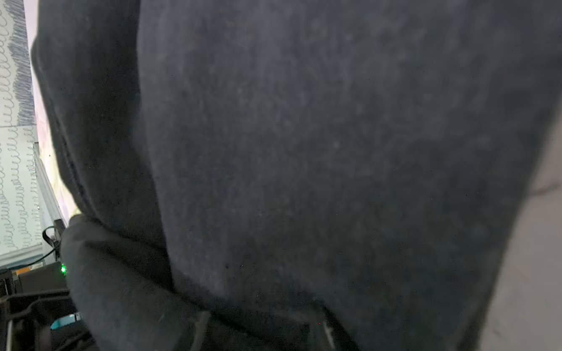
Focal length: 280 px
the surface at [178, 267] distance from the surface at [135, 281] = 2.2 cm
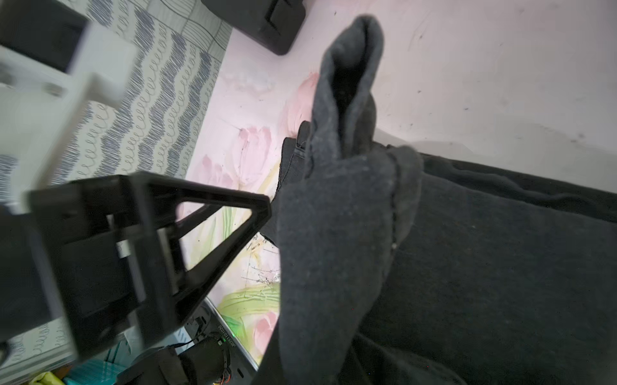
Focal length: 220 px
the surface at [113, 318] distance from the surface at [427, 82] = 31.4 cm
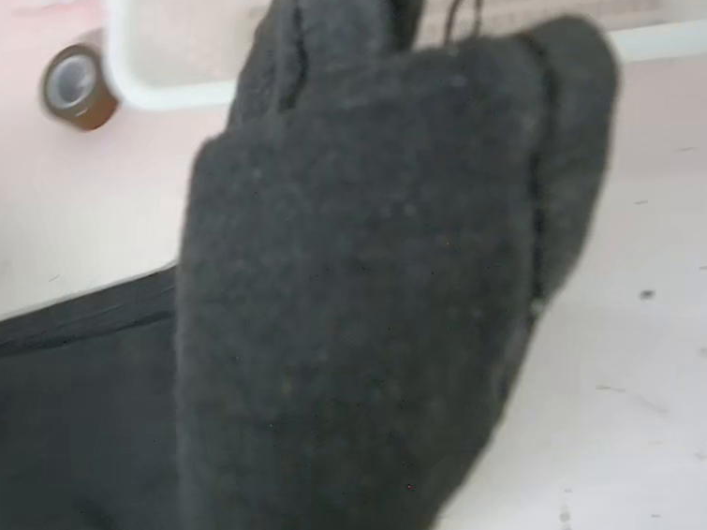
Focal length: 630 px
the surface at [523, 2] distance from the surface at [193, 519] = 38.7 cm
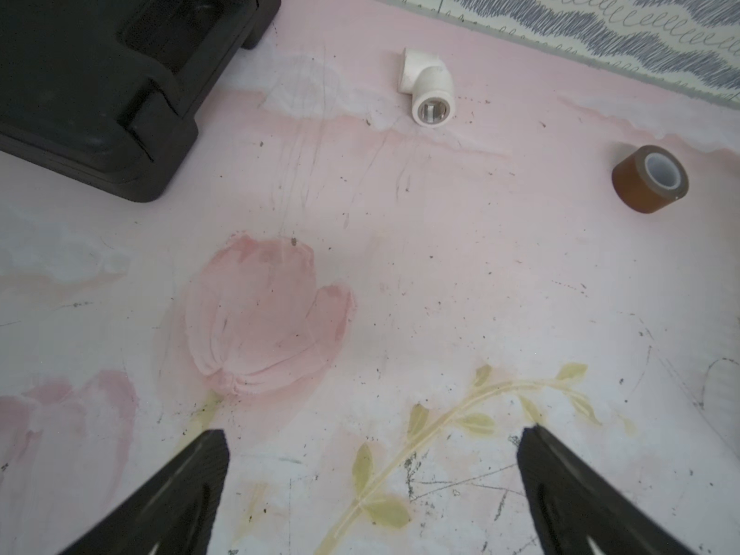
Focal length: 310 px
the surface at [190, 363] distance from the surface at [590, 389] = 28.9 cm
